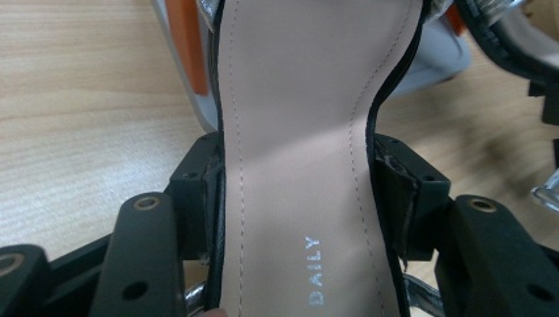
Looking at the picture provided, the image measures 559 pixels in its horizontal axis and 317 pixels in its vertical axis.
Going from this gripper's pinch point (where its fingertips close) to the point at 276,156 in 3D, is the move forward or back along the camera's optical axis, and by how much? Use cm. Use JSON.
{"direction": "back", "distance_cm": 2.4}

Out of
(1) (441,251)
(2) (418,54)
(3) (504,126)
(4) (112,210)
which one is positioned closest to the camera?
(1) (441,251)

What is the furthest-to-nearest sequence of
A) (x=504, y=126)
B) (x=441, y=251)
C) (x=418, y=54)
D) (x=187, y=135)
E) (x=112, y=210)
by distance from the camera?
(x=504, y=126), (x=418, y=54), (x=187, y=135), (x=112, y=210), (x=441, y=251)

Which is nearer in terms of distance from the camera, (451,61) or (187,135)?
(187,135)

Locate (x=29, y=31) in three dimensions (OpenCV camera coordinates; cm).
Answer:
(-12.4, -6.3, 14.2)

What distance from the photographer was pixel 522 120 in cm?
27.4

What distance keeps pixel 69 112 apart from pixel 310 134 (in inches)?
4.83

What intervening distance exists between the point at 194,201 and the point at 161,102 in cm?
9.9

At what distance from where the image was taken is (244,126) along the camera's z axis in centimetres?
9.0

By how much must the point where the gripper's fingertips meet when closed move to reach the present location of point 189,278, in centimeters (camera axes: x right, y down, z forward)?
(-4.9, 5.1, 1.4)

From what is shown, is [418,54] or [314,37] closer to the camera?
[314,37]

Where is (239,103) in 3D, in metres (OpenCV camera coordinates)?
(-0.013, -0.017, 0.091)

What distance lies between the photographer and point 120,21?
0.16m

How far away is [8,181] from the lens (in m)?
0.12

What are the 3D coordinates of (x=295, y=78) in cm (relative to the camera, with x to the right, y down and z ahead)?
(0.5, -2.6, 9.2)

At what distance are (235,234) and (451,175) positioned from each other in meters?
0.20

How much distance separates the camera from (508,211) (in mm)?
68

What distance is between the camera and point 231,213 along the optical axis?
0.08m

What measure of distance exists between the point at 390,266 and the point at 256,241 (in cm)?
3.8

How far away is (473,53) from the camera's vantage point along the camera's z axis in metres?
0.28

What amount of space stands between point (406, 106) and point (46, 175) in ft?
0.75

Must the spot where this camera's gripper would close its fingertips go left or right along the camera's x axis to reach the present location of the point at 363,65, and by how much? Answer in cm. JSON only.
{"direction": "right", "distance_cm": 1.8}

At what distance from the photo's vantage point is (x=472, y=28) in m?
0.15

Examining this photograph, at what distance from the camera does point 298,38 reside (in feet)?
0.30

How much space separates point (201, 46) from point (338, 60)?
7.3 centimetres

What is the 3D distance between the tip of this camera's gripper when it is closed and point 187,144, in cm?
7.3

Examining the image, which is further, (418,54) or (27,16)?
(418,54)
